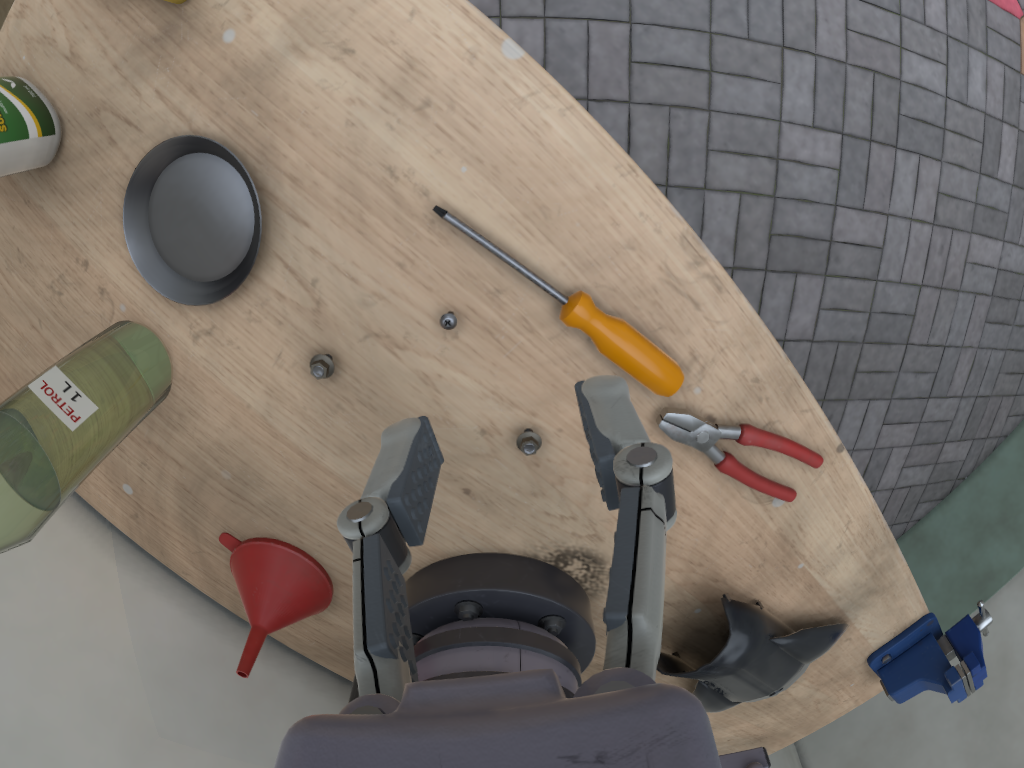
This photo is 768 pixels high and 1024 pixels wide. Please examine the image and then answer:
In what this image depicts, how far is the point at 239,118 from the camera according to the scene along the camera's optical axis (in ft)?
0.95

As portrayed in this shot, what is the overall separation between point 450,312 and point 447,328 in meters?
0.01

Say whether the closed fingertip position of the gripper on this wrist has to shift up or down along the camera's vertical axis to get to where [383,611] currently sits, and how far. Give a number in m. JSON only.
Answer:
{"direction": "down", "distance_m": 0.021}

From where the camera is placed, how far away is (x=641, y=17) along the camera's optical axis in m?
0.95

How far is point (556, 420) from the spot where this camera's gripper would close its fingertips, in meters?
0.27

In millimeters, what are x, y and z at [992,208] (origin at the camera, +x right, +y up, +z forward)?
(1533, 560, 1096)

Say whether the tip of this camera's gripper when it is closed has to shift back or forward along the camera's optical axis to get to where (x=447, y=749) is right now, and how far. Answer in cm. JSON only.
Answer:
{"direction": "back", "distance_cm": 8.1}

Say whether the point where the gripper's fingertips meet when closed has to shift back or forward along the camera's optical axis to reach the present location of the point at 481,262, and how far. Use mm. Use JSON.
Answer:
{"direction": "forward", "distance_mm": 211}

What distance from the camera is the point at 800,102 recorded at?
1.02 meters

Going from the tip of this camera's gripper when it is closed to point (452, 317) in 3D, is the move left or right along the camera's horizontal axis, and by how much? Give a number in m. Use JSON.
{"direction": "left", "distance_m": 0.038}

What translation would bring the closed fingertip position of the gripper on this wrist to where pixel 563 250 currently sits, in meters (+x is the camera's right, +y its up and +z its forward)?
(0.035, 0.105, 0.208)

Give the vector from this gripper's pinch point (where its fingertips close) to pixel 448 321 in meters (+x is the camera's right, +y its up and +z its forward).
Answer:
(-0.041, 0.058, 0.214)

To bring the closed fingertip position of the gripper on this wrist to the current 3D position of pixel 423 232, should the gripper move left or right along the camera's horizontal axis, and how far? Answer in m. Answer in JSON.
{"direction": "left", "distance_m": 0.057}

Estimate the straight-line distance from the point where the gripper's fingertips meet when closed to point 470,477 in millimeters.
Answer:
298

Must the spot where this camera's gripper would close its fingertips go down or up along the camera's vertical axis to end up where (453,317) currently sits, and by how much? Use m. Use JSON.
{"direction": "up", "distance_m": 0.061}

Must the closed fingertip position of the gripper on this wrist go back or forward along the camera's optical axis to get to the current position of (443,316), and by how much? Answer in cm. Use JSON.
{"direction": "forward", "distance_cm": 21.2}

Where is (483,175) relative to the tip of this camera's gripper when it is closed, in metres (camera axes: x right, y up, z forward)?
(-0.017, 0.149, 0.185)

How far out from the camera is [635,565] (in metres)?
0.08
